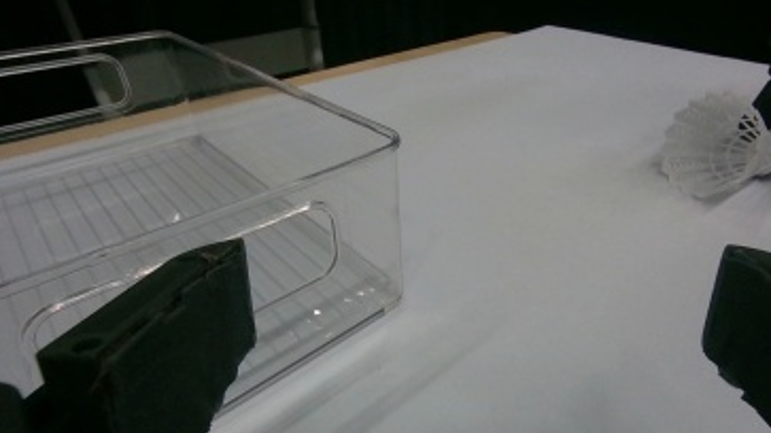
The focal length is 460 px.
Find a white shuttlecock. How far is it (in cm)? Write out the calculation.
Pixel: (721, 149)
Edges: (708, 94), (738, 187)
Size in pixels = √((738 - 708)² + (187 - 94)²) = 98 px
Actual size ≈ 6.2 cm
Depth = focal length · actual size / size in pixels = 460 · 6.2 / 98 = 29.1 cm
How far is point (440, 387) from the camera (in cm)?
17.3
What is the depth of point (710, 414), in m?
0.164
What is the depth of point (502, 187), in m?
0.293
